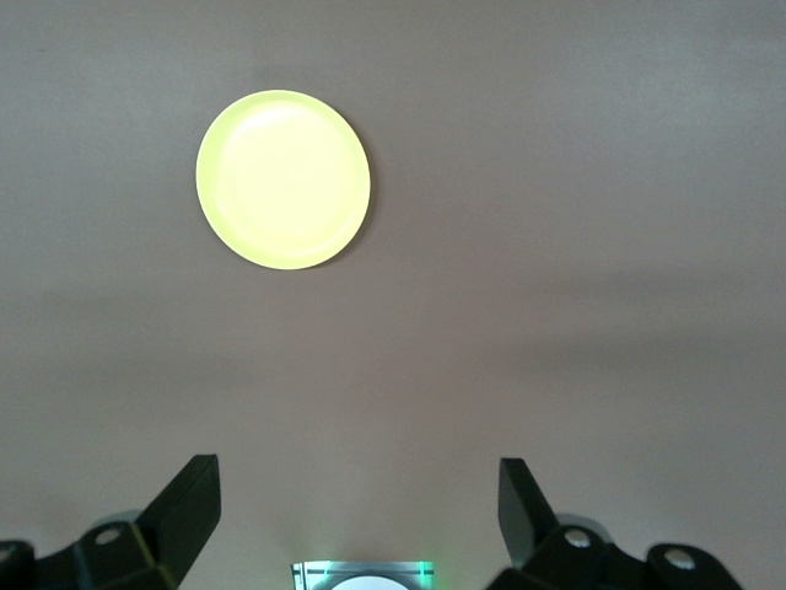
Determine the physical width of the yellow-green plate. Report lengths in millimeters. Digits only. 183
